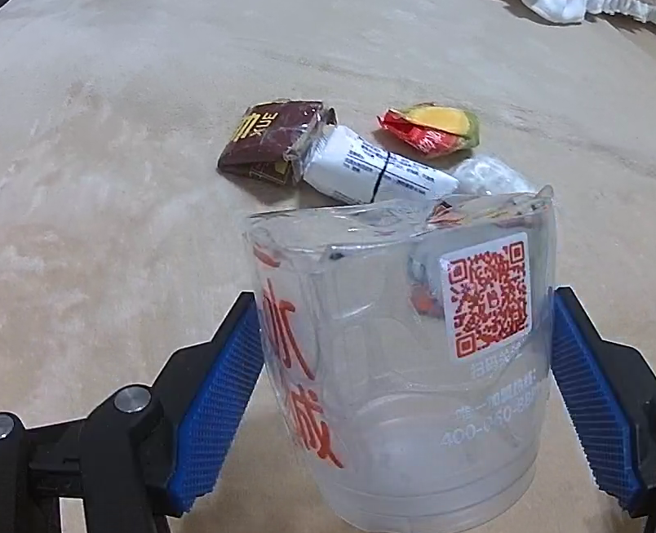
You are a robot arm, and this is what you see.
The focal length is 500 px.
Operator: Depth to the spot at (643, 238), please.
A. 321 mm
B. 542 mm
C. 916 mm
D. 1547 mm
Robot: A.
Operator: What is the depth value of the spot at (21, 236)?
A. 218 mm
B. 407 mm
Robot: A.
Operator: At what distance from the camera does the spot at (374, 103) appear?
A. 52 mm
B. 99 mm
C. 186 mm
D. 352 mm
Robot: D.
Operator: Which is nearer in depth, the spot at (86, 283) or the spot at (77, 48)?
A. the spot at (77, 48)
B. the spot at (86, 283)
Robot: B.
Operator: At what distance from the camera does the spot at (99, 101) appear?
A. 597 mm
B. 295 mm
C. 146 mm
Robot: B.
